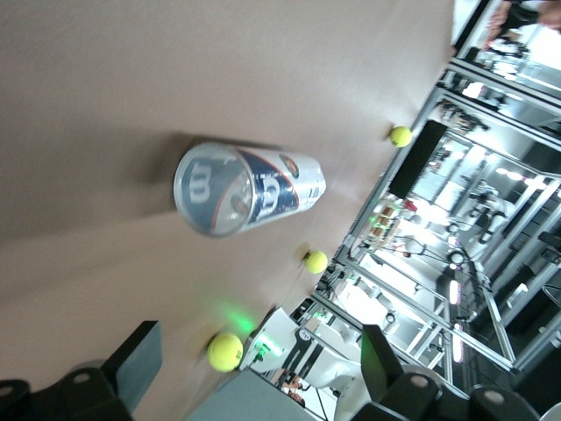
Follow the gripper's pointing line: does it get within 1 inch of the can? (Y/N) N.
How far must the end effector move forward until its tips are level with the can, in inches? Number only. 4.5
